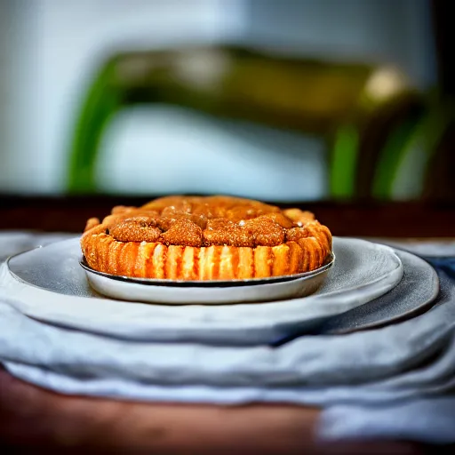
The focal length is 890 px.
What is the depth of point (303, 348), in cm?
42.3
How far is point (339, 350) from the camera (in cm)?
42.2
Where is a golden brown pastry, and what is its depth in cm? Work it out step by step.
Position in the image: (205, 240)
Edge pixels: (81, 240), (330, 240)
Size in the image = 330 − 81 = 249 px
Real size ≈ 14.0 cm
Distance = focal length × real size / size in the image = 890 × 14.0 / 249 = 50.0 cm
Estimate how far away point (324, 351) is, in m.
0.42
